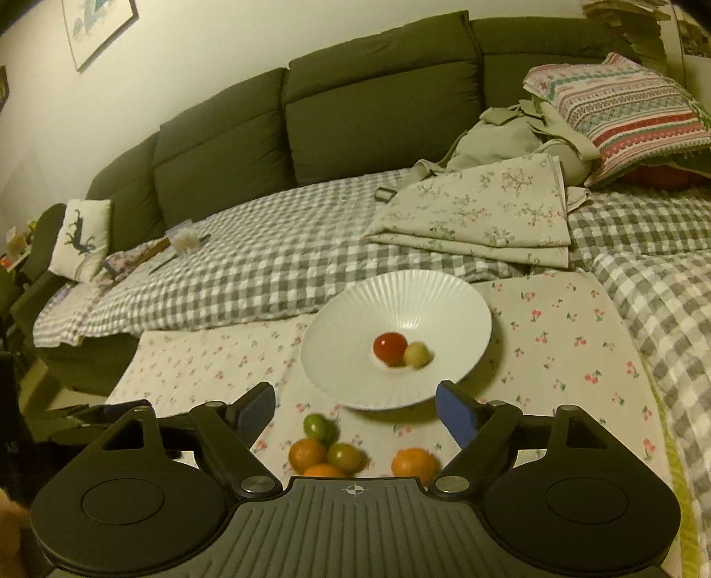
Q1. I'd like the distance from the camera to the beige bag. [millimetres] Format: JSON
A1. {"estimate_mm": 536}

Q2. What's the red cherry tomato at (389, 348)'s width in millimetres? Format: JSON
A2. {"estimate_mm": 34}

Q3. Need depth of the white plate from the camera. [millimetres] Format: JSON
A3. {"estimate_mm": 389}

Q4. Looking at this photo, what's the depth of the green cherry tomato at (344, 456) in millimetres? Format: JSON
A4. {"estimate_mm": 276}

